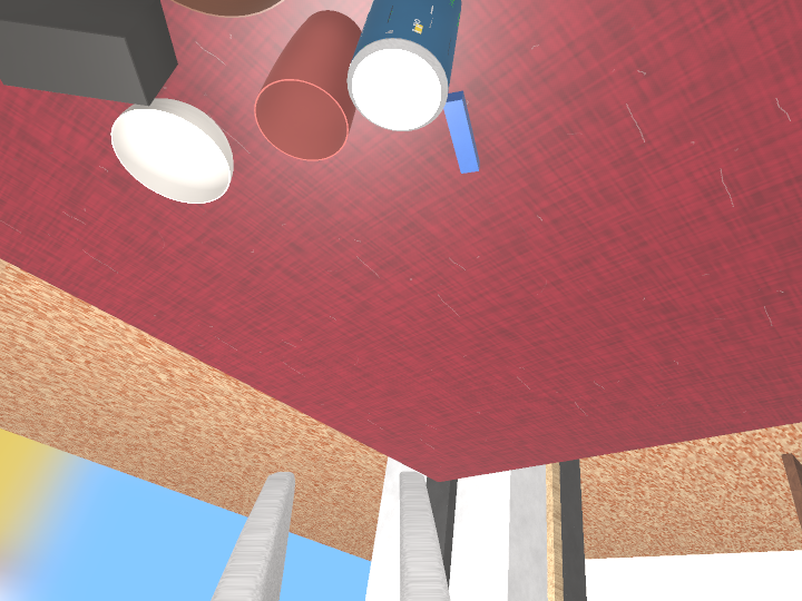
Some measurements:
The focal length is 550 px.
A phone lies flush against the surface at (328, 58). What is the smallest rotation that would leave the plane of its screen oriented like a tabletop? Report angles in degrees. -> Around 88°.
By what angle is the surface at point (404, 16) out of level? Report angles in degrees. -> Around 90°.
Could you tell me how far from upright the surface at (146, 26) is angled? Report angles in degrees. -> Around 0°.
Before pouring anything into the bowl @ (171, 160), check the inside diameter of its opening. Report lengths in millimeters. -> Around 110 mm.
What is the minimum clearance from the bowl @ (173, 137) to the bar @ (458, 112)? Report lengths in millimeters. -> Around 206 mm.
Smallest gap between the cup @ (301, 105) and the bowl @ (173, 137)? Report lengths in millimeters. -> Around 97 mm.
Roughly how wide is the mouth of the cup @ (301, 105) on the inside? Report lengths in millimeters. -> Around 67 mm.
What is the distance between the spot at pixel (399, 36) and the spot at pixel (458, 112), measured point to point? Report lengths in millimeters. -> Around 161 mm.
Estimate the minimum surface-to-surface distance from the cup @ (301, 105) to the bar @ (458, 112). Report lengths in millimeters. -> Around 73 mm.
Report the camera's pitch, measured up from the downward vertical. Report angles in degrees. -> Around 54°.
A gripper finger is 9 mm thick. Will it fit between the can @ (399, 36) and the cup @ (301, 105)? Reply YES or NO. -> YES.
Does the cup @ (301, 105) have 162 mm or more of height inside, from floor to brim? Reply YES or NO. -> NO.
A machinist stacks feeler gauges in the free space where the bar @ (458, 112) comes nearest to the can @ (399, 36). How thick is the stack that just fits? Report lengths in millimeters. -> Around 49 mm.
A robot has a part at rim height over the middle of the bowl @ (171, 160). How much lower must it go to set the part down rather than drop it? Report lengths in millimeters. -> Around 46 mm.
